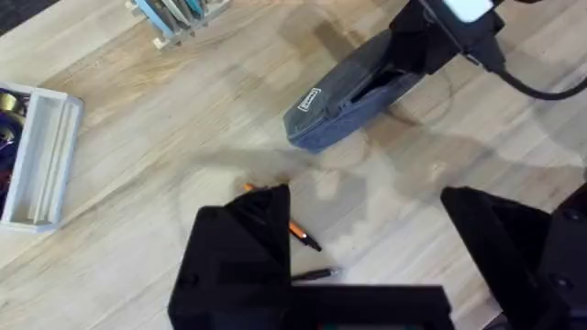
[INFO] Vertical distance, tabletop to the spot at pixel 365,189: 0.0 centimetres.
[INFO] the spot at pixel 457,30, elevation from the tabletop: 23.7 centimetres.
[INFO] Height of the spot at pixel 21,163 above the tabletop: 4.2 centimetres.
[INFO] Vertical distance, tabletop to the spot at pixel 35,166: 2.2 centimetres.
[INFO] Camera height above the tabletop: 49.6 centimetres.
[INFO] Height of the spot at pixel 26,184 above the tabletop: 2.7 centimetres.
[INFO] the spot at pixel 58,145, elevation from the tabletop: 1.5 centimetres.
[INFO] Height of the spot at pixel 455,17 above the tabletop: 24.1 centimetres.
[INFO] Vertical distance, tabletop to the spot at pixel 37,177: 1.9 centimetres.
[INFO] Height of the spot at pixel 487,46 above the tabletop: 23.3 centimetres.
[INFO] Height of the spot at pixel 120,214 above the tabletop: 0.0 centimetres.
